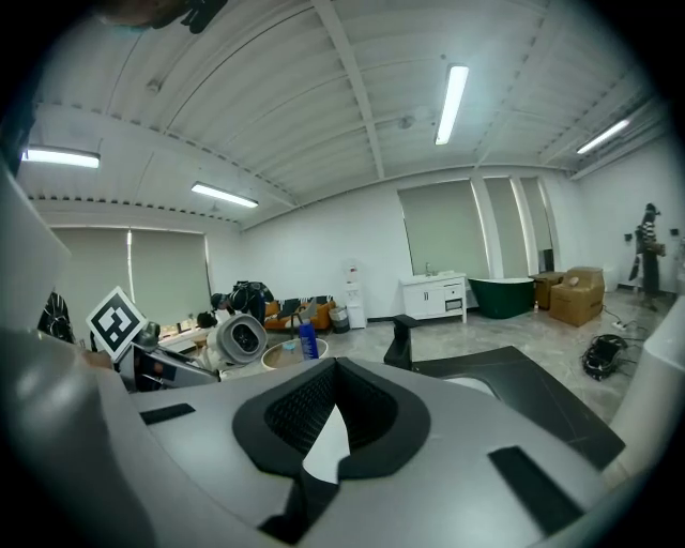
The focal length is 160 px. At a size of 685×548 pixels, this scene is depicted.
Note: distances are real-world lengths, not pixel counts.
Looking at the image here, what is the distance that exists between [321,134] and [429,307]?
2.768 m

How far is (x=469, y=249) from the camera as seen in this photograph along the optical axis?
241.7 cm

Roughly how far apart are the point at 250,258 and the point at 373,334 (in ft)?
10.804

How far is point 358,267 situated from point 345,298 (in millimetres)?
590

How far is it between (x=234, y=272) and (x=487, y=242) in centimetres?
535.2

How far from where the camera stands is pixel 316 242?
124.11 inches

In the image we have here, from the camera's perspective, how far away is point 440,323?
2269 mm

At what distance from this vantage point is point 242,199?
2062 millimetres

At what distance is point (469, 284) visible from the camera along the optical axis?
221.5cm

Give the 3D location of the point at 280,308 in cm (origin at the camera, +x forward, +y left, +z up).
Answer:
(344.0, 132.0, -68.5)

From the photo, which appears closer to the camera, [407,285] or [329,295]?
[407,285]

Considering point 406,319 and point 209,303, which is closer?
point 406,319

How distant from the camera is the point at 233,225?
348.8cm

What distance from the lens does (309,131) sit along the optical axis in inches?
58.24

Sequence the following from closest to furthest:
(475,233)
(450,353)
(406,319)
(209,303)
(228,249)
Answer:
(406,319) → (450,353) → (475,233) → (209,303) → (228,249)

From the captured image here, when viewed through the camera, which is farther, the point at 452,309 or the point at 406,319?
the point at 452,309

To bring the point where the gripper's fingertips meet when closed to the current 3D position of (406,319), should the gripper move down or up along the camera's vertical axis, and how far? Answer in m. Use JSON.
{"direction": "down", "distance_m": 0.056}

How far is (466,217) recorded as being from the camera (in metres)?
2.381

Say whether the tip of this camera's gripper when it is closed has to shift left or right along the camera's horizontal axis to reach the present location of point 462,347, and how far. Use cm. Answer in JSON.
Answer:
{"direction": "right", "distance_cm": 141.8}

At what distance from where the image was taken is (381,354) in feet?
5.927

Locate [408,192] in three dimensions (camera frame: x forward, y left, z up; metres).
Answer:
(2.631, -1.239, 1.570)

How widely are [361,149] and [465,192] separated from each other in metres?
2.049

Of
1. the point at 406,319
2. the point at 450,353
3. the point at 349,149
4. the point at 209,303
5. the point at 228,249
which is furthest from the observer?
the point at 228,249

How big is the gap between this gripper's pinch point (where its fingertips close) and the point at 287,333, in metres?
3.200

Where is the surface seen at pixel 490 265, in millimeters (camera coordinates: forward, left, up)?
(2290, -2698, 216)

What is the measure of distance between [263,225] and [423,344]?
3906 mm

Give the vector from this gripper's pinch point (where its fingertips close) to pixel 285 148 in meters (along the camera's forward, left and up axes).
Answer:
(1.568, 0.694, 1.702)
